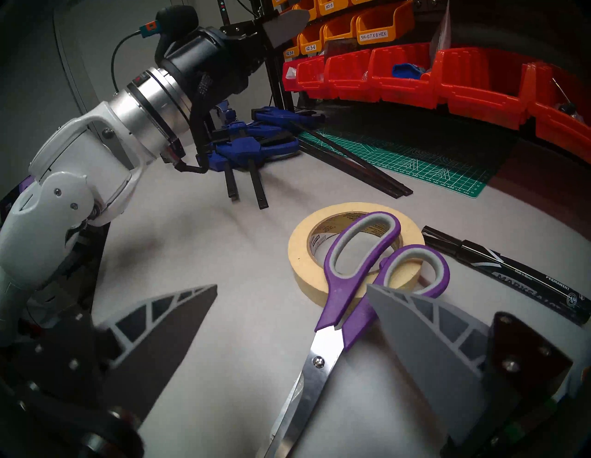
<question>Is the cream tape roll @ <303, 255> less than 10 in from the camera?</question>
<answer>Yes.</answer>
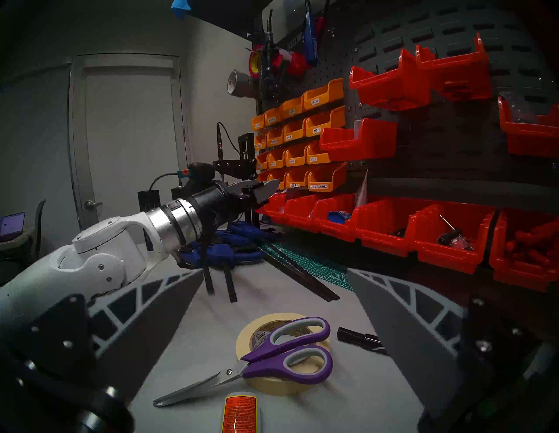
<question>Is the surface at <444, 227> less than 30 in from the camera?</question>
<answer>Yes.</answer>
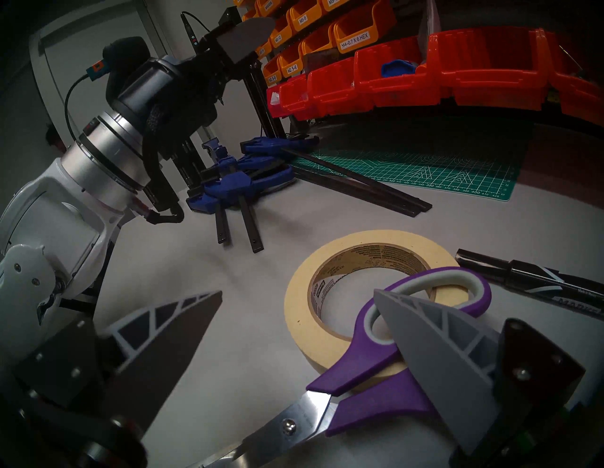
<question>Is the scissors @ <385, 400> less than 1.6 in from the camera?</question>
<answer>No.</answer>
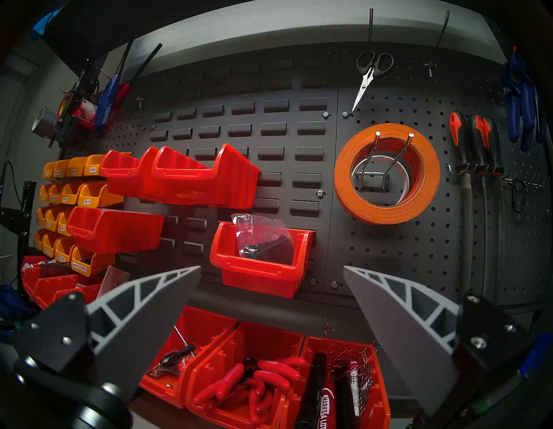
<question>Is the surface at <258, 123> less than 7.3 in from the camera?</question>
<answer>No.</answer>
